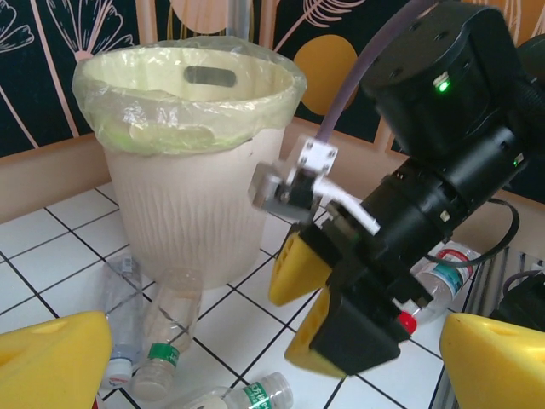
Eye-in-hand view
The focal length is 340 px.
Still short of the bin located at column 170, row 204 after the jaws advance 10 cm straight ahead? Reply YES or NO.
YES
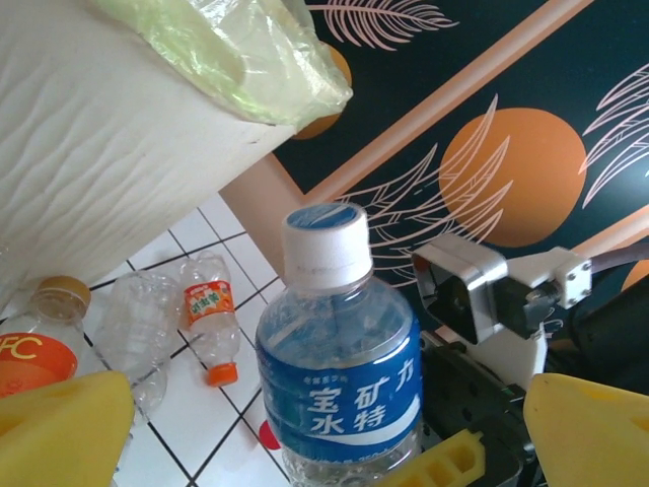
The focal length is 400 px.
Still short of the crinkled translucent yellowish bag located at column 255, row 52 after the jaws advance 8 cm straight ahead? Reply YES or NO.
YES
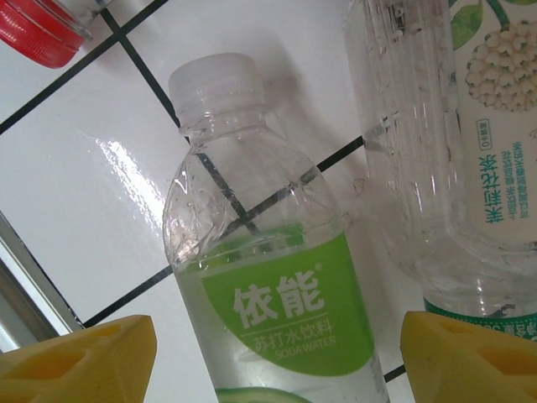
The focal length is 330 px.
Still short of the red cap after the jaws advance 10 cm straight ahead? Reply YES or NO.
NO
